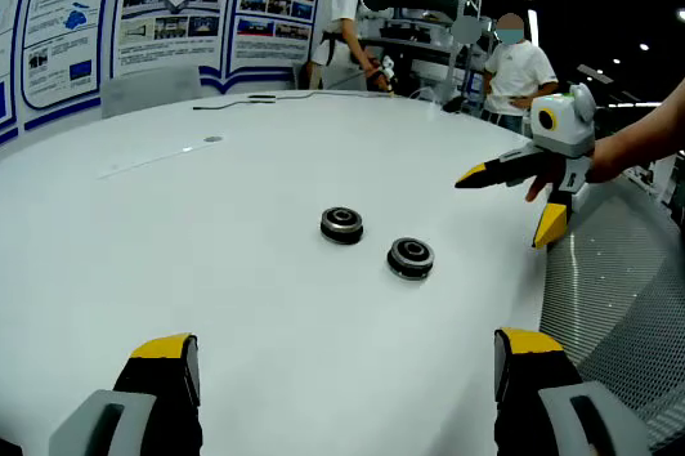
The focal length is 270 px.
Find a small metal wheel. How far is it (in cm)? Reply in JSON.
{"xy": [341, 223], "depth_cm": 26.8}
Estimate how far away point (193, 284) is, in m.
0.195
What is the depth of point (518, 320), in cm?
19.8
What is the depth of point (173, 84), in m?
0.826
